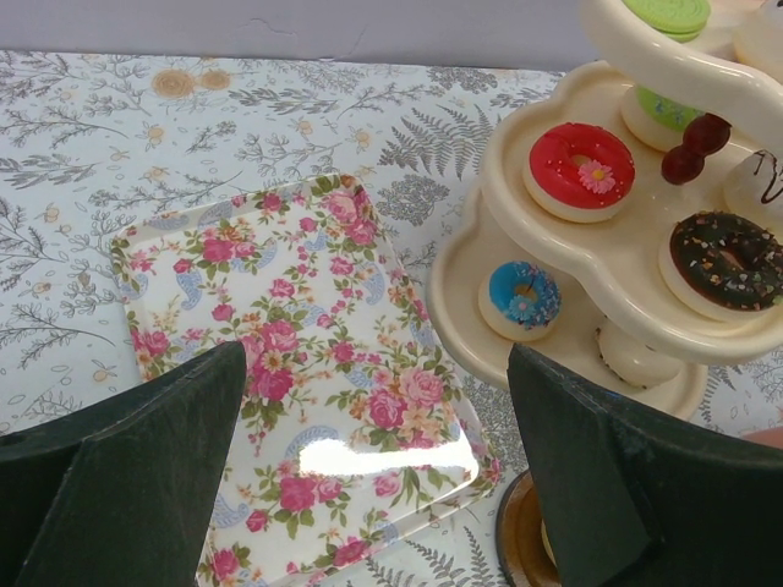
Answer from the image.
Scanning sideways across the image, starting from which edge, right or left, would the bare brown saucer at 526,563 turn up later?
Left.
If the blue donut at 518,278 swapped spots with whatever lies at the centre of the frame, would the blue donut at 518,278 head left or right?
Left.
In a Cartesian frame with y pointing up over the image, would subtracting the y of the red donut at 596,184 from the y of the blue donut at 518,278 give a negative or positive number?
Negative.
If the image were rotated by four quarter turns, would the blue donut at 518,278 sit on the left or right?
Right.
